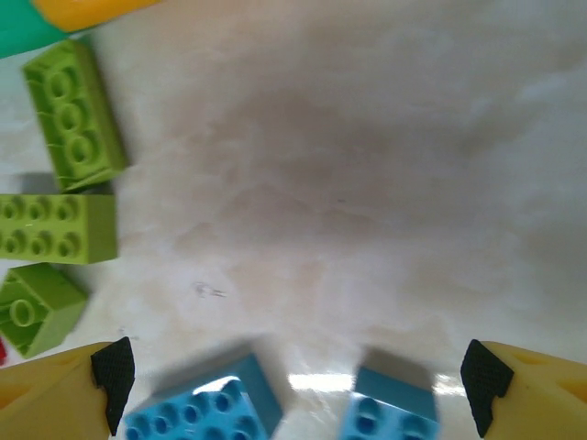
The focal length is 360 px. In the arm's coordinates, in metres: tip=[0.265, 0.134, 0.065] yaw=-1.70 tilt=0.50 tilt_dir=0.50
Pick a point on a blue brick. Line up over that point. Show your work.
Blue brick: at (388, 408)
Going straight down, the gripper lands at: (338, 303)
Error right in the image: about 0.022 m
Error up in the image: about -0.031 m
Image right, in the arm's axes = (cos(yaw), sin(yaw)) = (cos(-1.70), sin(-1.70)) = (-0.129, -0.992)
Image up, in the arm's axes = (-sin(yaw), cos(yaw)) = (0.992, -0.129)
Move = error right * image right + error up * image up = 0.022 * (-0.129, -0.992) + (-0.031) * (0.992, -0.129) = (-0.034, -0.018) m
New position = tip + move = (0.265, 0.134) + (-0.034, -0.018) = (0.231, 0.116) m
Length of the move = sqrt((-0.034)^2 + (-0.018)^2) = 0.038 m
Lined up before moving (within 0.02 m)? 0.038 >= 0.02, so no
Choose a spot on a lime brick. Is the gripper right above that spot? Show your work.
Lime brick: at (68, 95)
Going straight down, the gripper lands at: (338, 303)
Error right in the image: about -0.123 m
Error up in the image: about 0.091 m
Image right, in the arm's axes = (cos(yaw), sin(yaw)) = (cos(-1.70), sin(-1.70)) = (-0.129, -0.992)
Image up, in the arm's axes = (-sin(yaw), cos(yaw)) = (0.992, -0.129)
Move = error right * image right + error up * image up = -0.123 * (-0.129, -0.992) + 0.091 * (0.992, -0.129) = (0.106, 0.110) m
New position = tip + move = (0.265, 0.134) + (0.106, 0.110) = (0.371, 0.244) m
Length of the move = sqrt(0.106^2 + 0.110^2) = 0.153 m
Lined up (within 0.02 m)? 0.153 >= 0.02, so no
